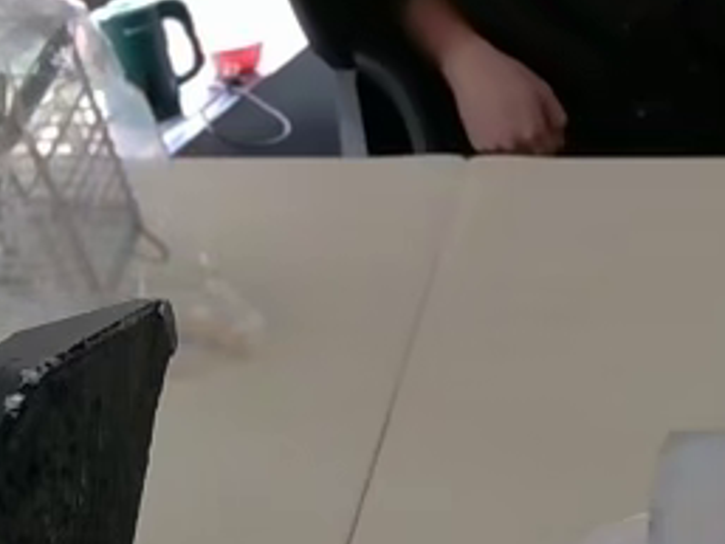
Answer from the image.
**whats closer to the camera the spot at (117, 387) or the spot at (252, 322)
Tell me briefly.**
The closer one is the spot at (117, 387).

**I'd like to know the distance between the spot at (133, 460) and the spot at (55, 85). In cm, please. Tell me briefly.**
It's about 40.9 cm.

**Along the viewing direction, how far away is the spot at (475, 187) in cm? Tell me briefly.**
66.0 cm from the camera.

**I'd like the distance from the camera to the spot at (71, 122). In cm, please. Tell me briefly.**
48.8 cm from the camera.

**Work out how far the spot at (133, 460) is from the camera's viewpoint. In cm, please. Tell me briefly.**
Looks like 9.3 cm.

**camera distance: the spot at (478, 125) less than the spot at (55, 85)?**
No.

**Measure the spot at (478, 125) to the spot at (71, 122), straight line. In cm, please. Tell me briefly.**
I'd say 48.9 cm.

